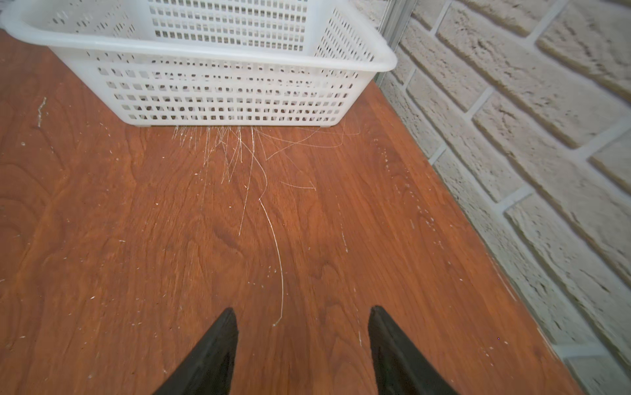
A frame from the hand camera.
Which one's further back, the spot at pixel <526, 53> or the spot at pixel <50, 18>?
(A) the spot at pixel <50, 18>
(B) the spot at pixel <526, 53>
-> (B)
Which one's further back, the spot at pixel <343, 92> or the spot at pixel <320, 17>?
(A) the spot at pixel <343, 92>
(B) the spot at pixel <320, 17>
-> (B)
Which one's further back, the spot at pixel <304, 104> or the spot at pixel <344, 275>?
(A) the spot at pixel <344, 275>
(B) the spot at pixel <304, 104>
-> (B)
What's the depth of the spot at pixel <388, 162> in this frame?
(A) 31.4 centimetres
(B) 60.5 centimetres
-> (A)
